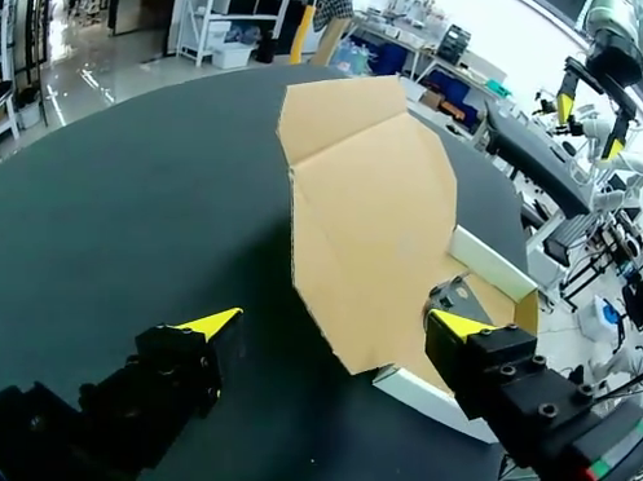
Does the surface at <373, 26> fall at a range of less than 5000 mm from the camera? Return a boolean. true
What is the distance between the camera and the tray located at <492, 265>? 278 mm
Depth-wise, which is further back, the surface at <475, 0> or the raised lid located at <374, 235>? the surface at <475, 0>
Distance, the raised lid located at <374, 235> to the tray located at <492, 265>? 205 mm
